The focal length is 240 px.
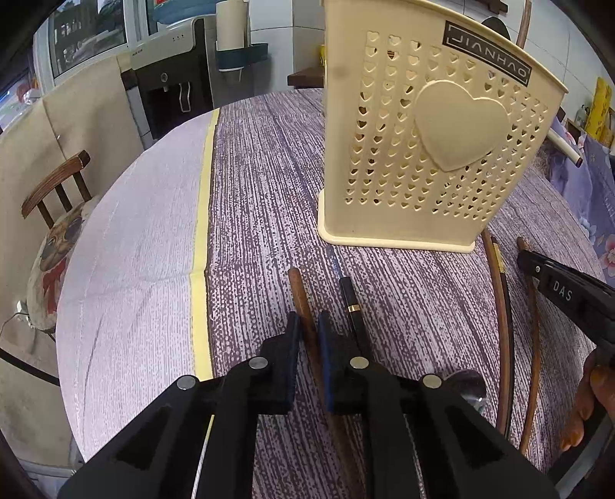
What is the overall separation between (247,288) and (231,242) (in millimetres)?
41

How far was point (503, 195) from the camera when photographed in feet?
0.36

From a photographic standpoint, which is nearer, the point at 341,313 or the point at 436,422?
the point at 436,422

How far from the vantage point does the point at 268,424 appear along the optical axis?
3.71 inches

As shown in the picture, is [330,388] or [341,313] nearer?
[330,388]

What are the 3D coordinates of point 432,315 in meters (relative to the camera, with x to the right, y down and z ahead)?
(0.077, 0.036, 0.130)

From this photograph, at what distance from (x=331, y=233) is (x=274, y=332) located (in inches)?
2.96

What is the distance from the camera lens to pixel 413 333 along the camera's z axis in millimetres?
123

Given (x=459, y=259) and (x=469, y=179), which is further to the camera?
(x=459, y=259)

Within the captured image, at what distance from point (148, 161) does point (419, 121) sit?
31.5 cm

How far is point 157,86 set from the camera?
1.561 feet

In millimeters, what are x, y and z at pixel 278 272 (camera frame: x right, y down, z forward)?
(-19, 9, 147)

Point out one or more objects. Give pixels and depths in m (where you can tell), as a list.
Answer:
- cream utensil holder [434,154]: 0.097 m
- table [250,192]: 0.191 m
- brown wooden chopstick [304,303]: 0.133 m
- gold band [354,309]

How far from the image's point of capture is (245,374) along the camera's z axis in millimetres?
68

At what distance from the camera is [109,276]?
0.462 ft

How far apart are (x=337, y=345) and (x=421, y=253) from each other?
10.7 cm

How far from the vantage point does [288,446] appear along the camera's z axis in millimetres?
87

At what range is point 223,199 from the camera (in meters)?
0.19
